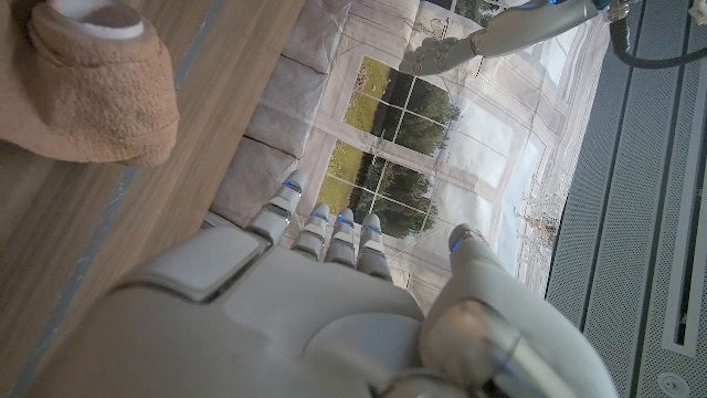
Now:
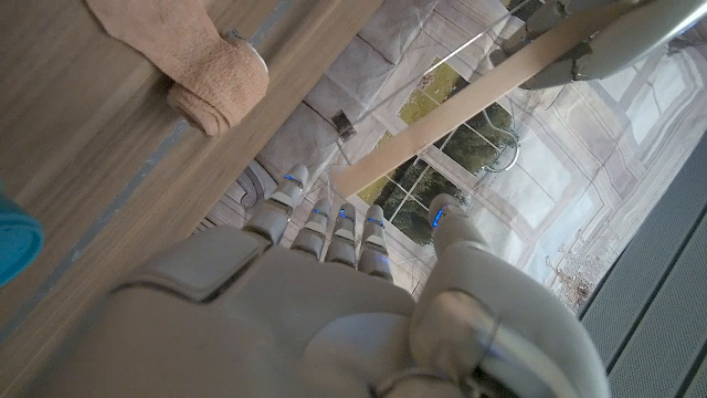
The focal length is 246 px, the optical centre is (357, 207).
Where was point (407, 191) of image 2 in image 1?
[374, 192]
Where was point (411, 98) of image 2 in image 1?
[352, 102]
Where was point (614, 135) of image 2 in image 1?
[537, 83]
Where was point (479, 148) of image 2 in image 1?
[428, 130]
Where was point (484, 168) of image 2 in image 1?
[437, 147]
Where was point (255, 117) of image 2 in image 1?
[197, 169]
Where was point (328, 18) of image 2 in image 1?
[246, 47]
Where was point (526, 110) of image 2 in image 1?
[458, 82]
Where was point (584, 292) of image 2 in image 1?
[553, 228]
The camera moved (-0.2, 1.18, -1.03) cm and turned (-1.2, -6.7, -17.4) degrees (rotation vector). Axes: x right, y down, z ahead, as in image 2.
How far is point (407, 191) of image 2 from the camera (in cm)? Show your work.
Match in image 1: (374, 192)
Lens distortion: small
Corrected for the turn = (374, 192) rotated by (1.2, 6.7, 17.4) degrees = (407, 197)
Shift in y = 197 − 191 = 6 px, too small to triangulate
Depth by eye ≈ 57.4 cm
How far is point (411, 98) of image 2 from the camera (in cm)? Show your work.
Match in image 1: (352, 102)
Lens distortion: small, but non-square pixels can throw off triangulation
Depth by eye ≈ 56.5 cm
